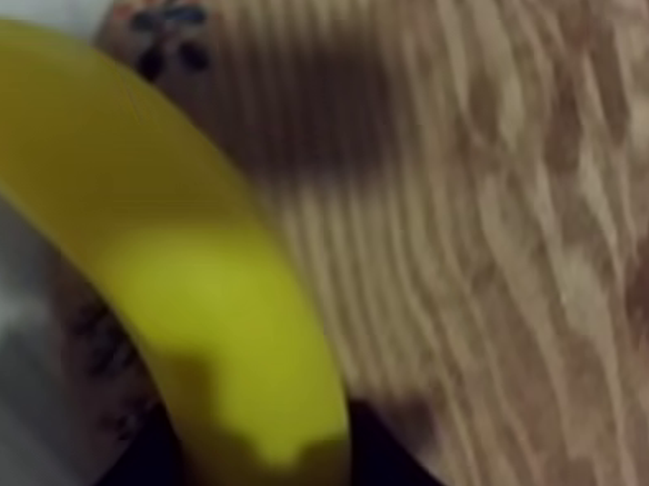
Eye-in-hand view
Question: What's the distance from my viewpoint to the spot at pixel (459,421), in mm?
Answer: The spot at pixel (459,421) sits about 188 mm away.

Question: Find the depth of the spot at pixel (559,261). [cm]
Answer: Approximately 18.0 cm.

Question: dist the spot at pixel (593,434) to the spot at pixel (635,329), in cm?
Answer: Straight line: 3.9 cm.

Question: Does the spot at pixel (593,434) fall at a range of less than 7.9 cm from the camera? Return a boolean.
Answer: False

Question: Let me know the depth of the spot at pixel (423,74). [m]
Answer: About 0.163 m from the camera.

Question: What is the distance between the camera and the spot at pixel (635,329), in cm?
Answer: I'd estimate 19.0 cm.

